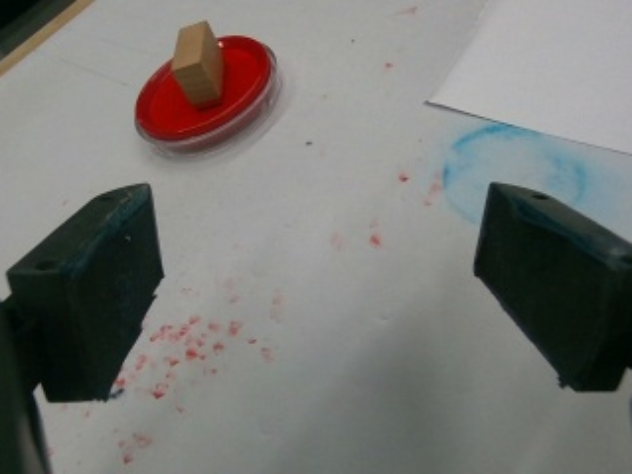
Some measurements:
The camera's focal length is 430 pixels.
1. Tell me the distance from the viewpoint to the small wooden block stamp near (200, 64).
~0.186 m.
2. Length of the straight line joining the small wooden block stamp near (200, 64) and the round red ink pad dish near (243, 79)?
~0.030 m.
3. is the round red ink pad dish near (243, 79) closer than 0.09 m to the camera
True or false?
False.
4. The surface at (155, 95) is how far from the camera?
~0.228 m.
